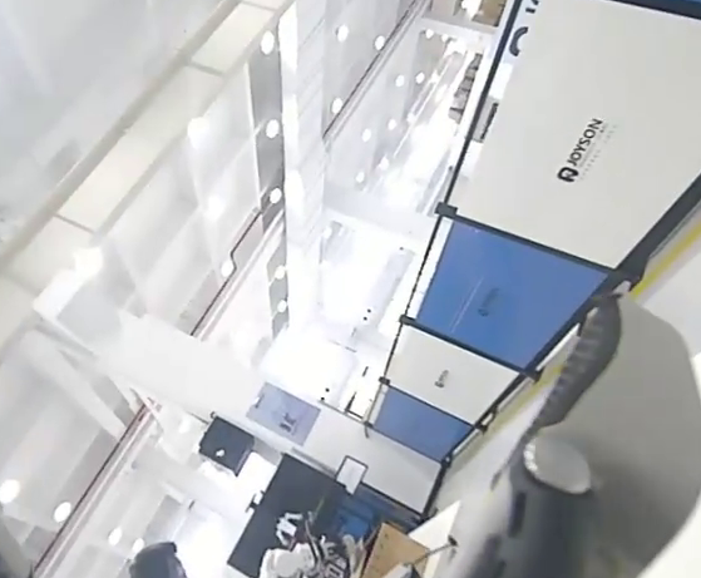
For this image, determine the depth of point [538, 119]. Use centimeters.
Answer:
Approx. 281.9 cm.
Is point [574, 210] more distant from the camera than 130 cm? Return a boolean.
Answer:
True
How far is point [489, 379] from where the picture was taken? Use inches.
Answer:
Approx. 167.6 in.
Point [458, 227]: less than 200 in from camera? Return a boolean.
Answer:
True
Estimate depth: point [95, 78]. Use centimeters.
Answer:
Approx. 377.0 cm.
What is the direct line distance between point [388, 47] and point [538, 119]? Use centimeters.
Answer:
Approx. 378.6 cm.
